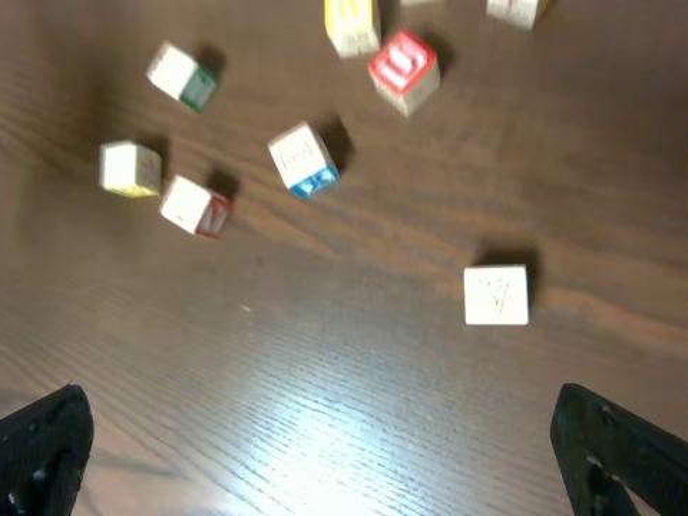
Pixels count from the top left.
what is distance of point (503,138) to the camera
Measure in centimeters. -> Roughly 28.4cm.
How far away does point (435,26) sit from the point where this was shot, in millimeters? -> I'd say 301mm.
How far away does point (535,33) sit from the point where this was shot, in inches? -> 11.2in from the camera.
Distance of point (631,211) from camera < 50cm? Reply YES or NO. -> YES
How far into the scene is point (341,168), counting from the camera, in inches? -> Looks like 12.3in.
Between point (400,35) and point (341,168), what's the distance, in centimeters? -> It comes to 8.8cm.
